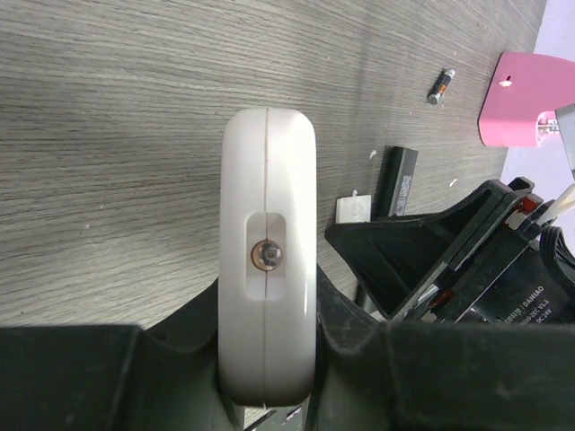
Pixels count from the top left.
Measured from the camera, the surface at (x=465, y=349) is 3.3 cm away.
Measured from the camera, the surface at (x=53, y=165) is 13.3 cm away.
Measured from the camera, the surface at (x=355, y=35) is 25.2 cm away.
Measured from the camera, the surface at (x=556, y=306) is 20.8 cm away.
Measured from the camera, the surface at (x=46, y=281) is 14.1 cm away.
